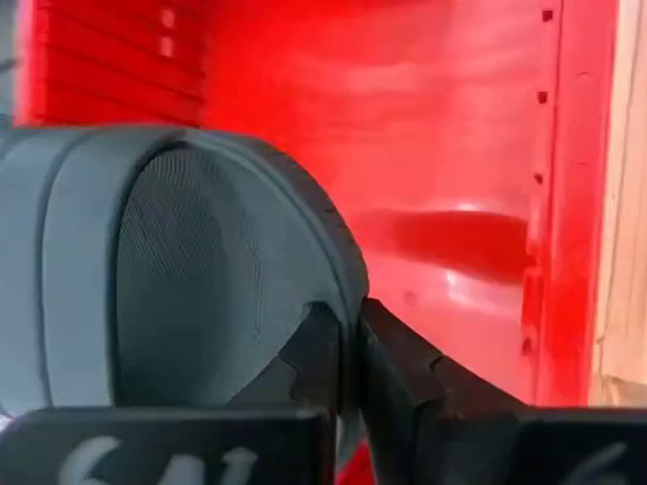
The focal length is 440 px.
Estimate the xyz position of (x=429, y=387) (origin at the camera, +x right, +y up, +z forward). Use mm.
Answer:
(15, -21, 64)

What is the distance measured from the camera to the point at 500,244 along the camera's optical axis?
36.0 centimetres

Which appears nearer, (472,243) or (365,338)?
(365,338)

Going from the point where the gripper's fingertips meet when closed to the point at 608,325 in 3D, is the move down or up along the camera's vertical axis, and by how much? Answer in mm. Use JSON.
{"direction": "down", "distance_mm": 41}

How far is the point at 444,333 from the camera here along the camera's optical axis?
1.263ft

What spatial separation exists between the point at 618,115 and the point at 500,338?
18.8 centimetres

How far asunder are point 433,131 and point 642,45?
0.154 meters

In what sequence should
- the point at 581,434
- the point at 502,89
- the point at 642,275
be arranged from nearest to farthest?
the point at 581,434 → the point at 642,275 → the point at 502,89

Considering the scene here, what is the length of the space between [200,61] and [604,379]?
526 millimetres

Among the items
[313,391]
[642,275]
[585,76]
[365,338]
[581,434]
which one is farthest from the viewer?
[642,275]

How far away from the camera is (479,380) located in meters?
0.067

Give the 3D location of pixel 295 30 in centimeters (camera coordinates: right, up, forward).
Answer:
(-3.0, 22.8, 46.8)

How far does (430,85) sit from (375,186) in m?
0.102

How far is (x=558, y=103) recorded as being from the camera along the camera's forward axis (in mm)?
158

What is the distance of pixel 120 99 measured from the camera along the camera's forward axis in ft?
1.469

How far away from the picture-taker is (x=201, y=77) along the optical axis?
0.535m

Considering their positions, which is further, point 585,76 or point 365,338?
point 585,76

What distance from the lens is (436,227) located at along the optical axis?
0.389 meters

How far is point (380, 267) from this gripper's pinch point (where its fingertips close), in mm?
310

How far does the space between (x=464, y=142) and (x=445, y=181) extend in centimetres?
3.6

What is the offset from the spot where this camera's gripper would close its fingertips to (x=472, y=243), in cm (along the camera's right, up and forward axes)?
(11.9, 1.9, 26.3)

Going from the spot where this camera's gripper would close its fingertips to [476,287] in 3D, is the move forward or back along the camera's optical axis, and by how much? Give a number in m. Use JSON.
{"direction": "forward", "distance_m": 0.260}

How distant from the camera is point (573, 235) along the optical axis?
0.158m

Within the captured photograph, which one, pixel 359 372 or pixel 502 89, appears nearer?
pixel 359 372

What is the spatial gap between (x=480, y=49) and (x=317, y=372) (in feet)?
1.227

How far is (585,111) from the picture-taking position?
15.5 centimetres

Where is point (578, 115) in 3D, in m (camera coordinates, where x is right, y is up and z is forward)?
(0.090, 0.045, 0.156)
